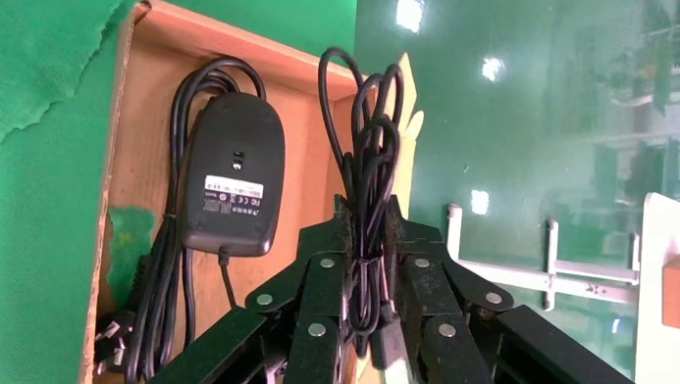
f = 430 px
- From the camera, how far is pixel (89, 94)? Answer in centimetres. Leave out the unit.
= 24.5
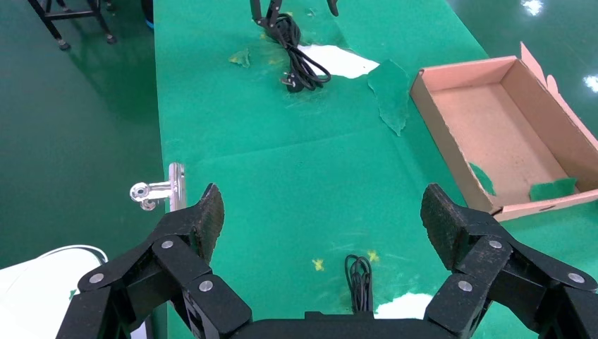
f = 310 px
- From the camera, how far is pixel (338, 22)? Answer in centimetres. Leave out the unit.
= 58.7
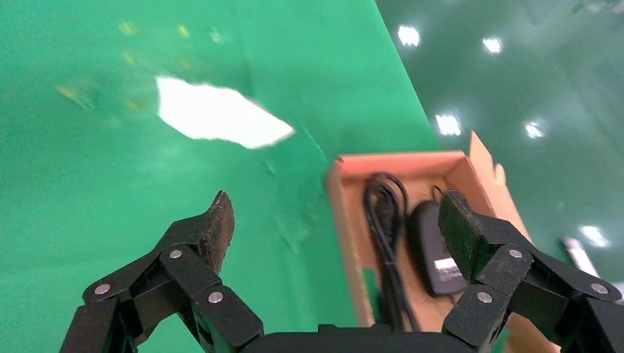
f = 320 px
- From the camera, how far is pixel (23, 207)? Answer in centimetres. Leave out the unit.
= 28.0
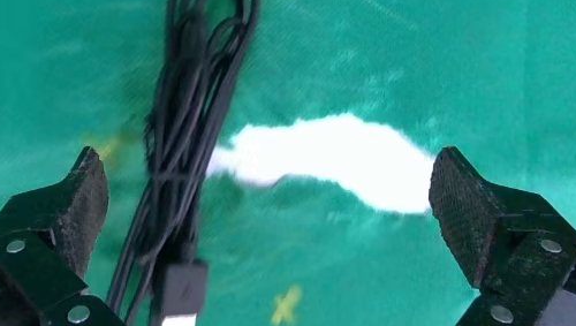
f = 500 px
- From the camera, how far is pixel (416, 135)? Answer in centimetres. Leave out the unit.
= 19.2
